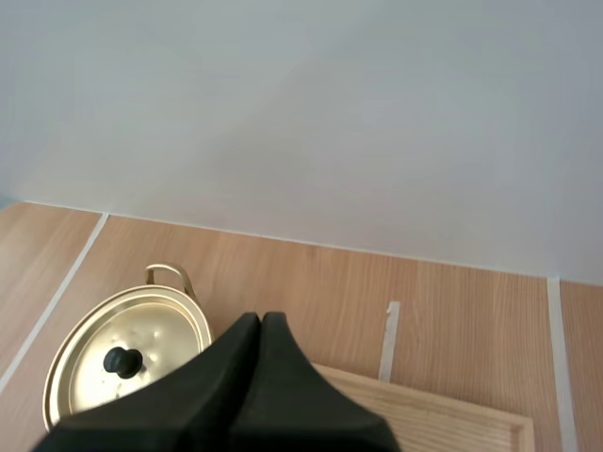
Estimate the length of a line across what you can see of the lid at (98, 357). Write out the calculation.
Actual span ≈ 17.0 cm
Edge pixels: (43, 392), (194, 297)
Apparent span = √((194 - 43)² + (392 - 297)²) = 178 px
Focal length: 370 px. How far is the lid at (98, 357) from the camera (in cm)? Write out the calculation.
Depth = focal length · actual span / apparent span = 370 · 17.0 / 178 = 35.3 cm
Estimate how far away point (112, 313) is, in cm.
39.2
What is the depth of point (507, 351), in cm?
36.7
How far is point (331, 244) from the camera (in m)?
0.468
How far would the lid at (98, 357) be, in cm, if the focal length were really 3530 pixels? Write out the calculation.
Depth = focal length · actual span / apparent span = 3530 · 17.0 / 178 = 337.1 cm
